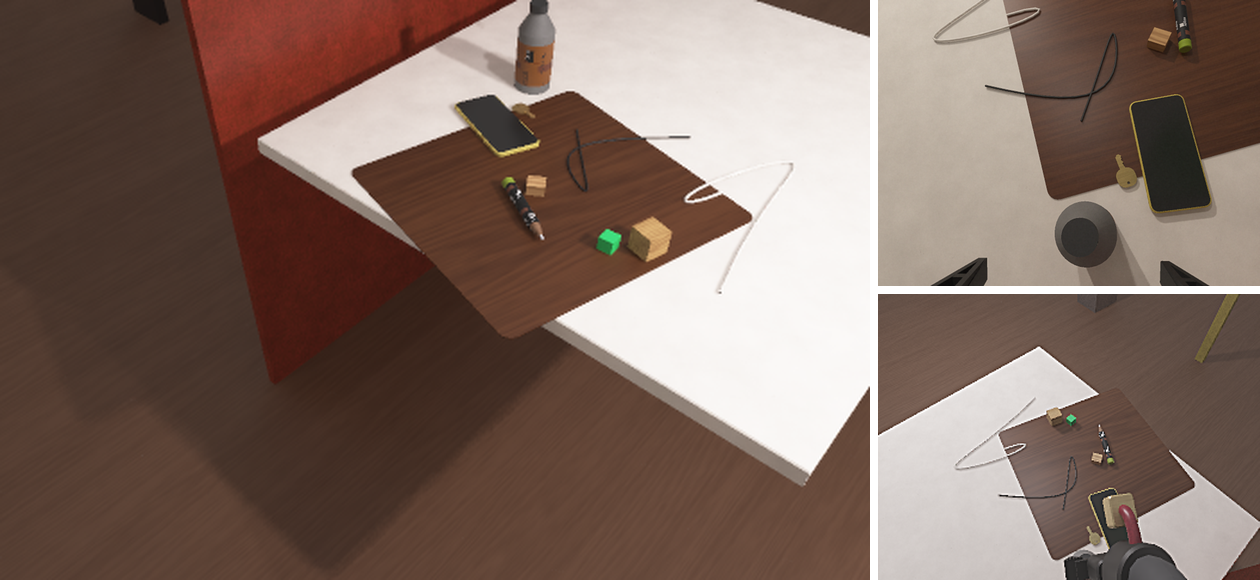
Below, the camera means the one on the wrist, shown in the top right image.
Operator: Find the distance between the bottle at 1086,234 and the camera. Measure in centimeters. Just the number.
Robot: 20.7
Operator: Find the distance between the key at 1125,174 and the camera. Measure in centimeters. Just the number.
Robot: 35.7
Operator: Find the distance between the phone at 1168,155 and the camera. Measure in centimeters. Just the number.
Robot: 34.9
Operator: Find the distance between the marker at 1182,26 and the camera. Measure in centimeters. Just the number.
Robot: 38.7
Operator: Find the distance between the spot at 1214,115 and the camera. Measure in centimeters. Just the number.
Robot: 36.1
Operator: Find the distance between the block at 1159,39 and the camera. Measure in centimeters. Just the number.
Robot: 38.9
